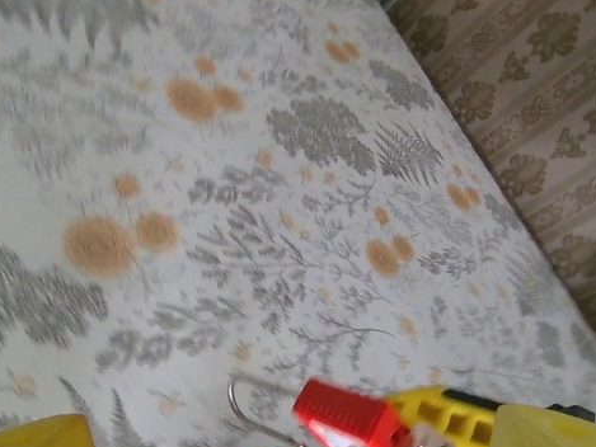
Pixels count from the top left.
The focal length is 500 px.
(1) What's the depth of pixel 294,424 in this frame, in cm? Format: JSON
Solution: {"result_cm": 31.0}
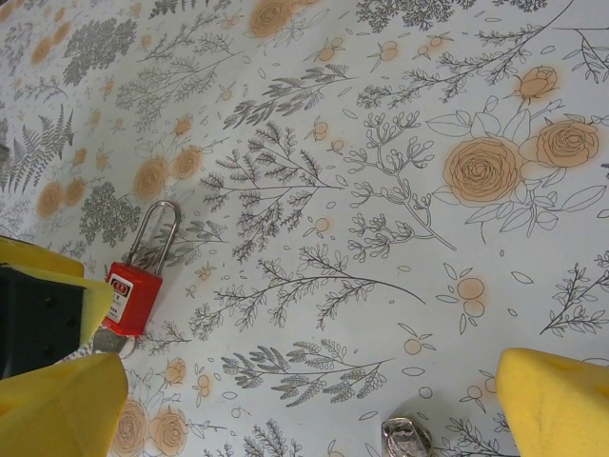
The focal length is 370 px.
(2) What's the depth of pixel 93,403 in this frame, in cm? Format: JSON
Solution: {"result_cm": 8.2}
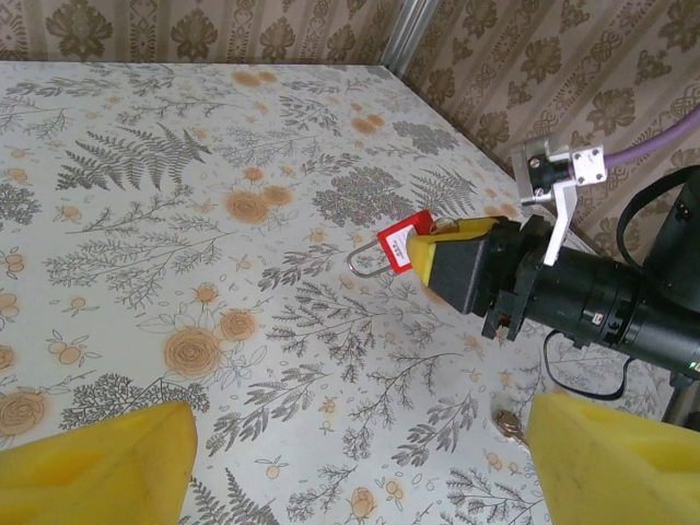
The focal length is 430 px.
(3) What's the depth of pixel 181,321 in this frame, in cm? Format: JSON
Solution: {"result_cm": 32.8}
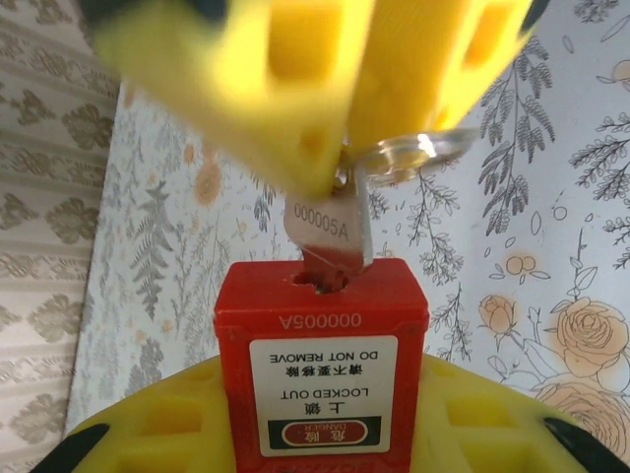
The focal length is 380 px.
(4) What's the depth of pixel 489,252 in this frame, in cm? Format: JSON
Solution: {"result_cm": 20.1}
